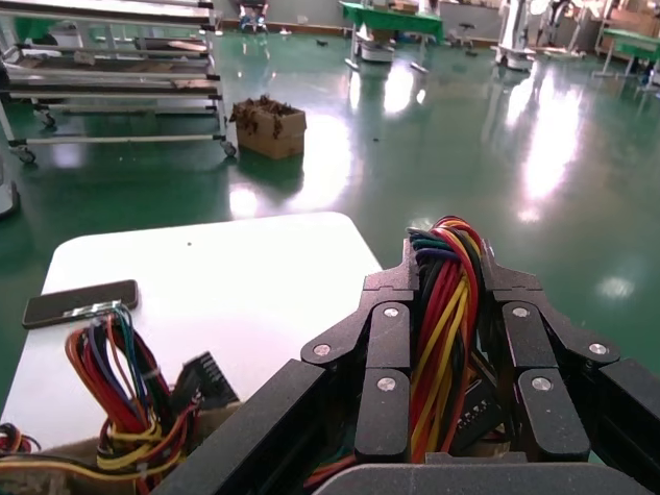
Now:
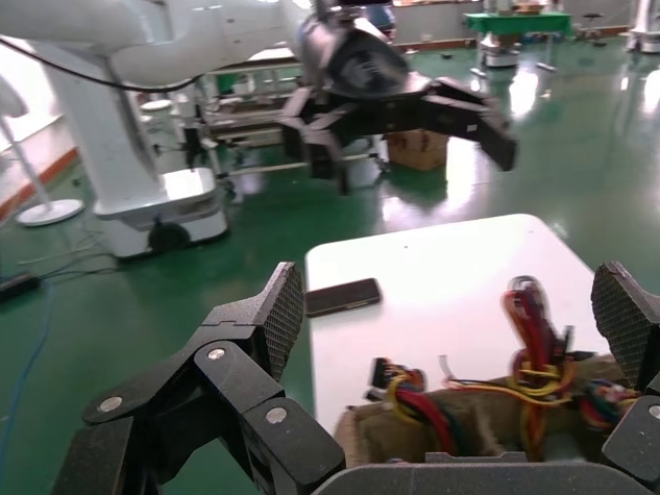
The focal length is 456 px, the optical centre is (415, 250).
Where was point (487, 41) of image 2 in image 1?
[362, 33]
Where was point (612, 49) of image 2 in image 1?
[482, 60]
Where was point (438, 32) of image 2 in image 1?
[315, 16]
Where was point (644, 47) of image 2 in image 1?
[509, 62]
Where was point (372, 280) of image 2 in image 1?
[132, 283]
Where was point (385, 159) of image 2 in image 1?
[233, 143]
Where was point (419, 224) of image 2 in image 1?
[263, 216]
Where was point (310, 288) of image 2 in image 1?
[43, 291]
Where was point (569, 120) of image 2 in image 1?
[434, 122]
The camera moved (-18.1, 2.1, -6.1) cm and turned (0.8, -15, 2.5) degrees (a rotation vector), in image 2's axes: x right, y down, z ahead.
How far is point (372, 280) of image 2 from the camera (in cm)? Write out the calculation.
Same point in image 1: (132, 283)
Lens distortion: small
Without the rotation = (132, 283) rotated by (-0.8, 15, -2.5) degrees = (278, 294)
Shift in x = 278 − 372 = -94 px
Pixels from centre = 278 − 415 = -137 px
Depth = (focal length × move right − pixels from centre × move ahead) / shift = (456 × (-18.1) − (-137) × (-6.1)) / (-94) = (-8253.6 − 835.7) / (-94) = -9089.3 / (-94) = 96.7 cm
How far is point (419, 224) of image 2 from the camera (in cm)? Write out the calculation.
Same point in image 1: (263, 216)
Lens distortion: small
Without the rotation = (263, 216) rotated by (-0.8, 15, -2.5) degrees = (387, 228)
Shift in x = 387 − 419 = -32 px
Pixels from centre = 387 − 415 = -28 px
Depth = (focal length × move right − pixels from centre × move ahead) / shift = (456 × (-18.1) − (-28) × (-6.1)) / (-32) = (-8253.6 − 170.8) / (-32) = -8424.4 / (-32) = 263.3 cm
